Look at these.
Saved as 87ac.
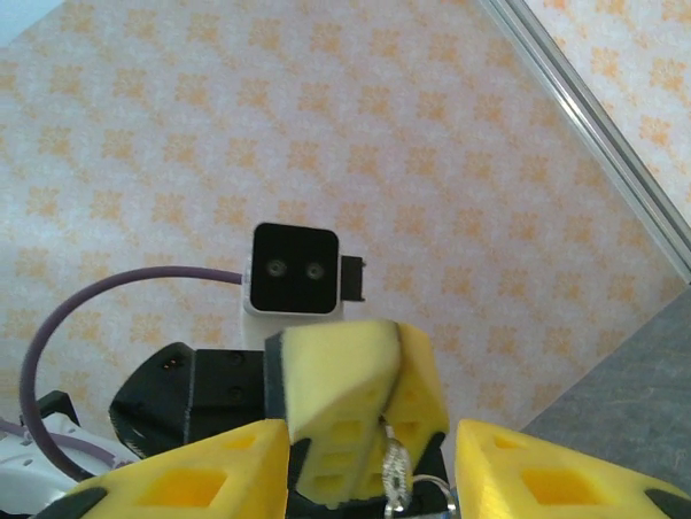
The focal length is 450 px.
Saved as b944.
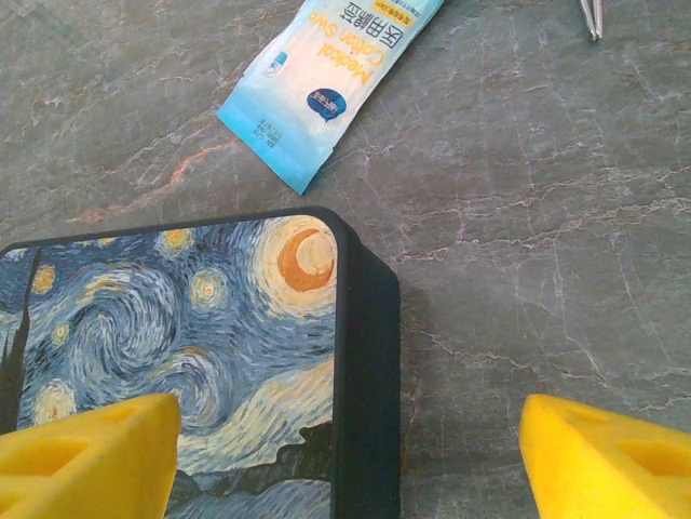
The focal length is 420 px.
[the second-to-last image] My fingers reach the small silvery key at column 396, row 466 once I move 0.3 inches right, 1.5 inches down and 1.0 inches forward.
